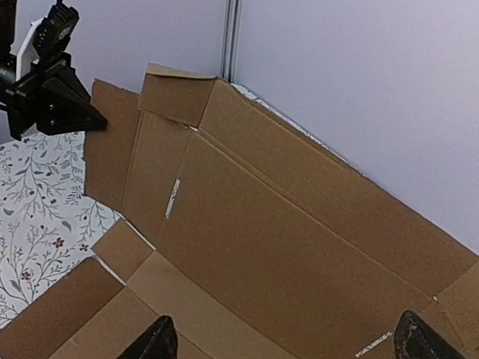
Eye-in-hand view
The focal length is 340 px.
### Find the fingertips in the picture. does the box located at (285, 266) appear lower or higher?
higher

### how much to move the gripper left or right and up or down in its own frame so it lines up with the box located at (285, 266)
0.3 cm to the right / 13.4 cm down

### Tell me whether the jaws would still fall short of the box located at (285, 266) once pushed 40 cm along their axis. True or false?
false

